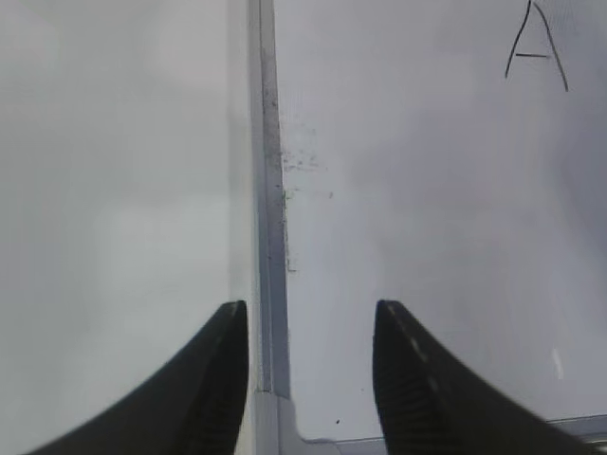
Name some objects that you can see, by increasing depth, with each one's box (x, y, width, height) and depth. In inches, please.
- whiteboard: [0, 0, 254, 454], 11.1 in
- whiteboard: [274, 0, 333, 440], 13.0 in

